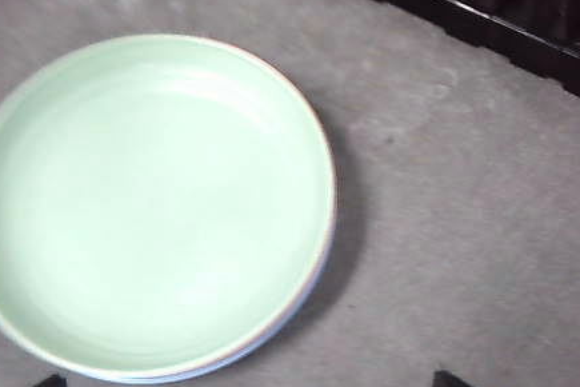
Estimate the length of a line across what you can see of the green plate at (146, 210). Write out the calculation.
True size ≈ 20.3 cm
Opposite edges: (144, 35), (144, 382)
Size in pixels = 382 − 35 = 347 px
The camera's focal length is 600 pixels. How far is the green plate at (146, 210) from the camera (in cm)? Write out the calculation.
Distance from the camera = focal length × true size ÷ size in pixels = 600 × 20.3 ÷ 347 = 35.1 cm
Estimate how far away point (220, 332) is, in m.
0.316
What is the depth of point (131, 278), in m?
0.339
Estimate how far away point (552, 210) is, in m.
0.334
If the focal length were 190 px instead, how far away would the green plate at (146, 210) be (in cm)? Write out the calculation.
Distance from the camera = focal length × true size ÷ size in pixels = 190 × 20.3 ÷ 347 = 11.1 cm
